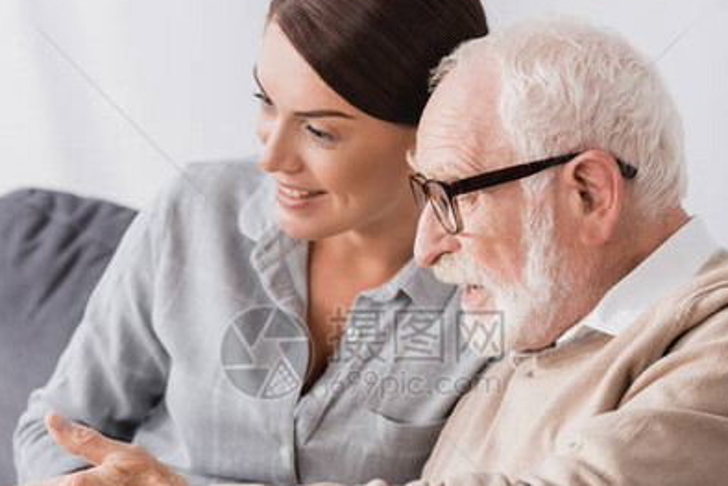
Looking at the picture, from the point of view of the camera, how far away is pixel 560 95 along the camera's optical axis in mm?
1252

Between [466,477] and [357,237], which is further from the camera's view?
[357,237]

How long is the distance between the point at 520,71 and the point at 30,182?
61.3 inches

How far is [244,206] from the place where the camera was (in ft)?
5.51

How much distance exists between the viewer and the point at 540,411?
1.27m

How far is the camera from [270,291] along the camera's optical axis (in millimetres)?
1612

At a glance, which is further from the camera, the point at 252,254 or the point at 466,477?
the point at 252,254

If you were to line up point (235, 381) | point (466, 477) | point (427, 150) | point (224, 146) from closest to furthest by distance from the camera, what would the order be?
1. point (466, 477)
2. point (427, 150)
3. point (235, 381)
4. point (224, 146)

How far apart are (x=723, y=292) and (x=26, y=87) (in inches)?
66.8

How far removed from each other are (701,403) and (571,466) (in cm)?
10

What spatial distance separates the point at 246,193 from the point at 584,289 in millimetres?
522

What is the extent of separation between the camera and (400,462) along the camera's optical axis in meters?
1.53

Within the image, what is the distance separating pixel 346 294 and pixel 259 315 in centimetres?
9

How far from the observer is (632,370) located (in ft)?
3.91

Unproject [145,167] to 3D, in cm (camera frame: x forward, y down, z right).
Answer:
(245, -12, -34)

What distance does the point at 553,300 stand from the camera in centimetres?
128

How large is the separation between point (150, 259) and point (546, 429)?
601mm

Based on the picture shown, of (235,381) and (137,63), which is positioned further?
(137,63)

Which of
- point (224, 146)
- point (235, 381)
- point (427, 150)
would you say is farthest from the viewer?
point (224, 146)

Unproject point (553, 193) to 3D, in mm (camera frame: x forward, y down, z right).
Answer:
(1259, -39, 151)

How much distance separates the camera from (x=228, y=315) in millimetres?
1622

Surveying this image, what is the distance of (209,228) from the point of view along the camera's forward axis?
1.67 meters

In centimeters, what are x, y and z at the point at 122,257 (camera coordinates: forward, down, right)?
(175, 2, -27)
